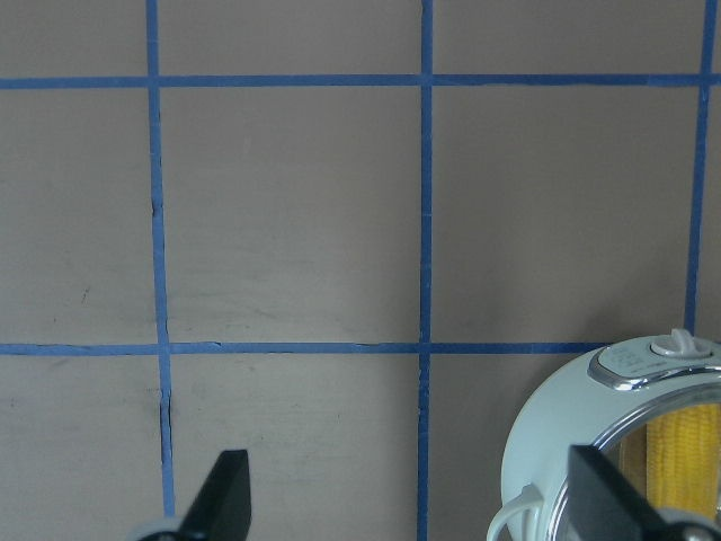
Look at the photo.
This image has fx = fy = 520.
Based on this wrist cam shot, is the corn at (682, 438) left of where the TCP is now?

no

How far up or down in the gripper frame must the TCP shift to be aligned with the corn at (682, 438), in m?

down 0.091 metres

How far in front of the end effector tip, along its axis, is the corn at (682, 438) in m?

0.219 metres

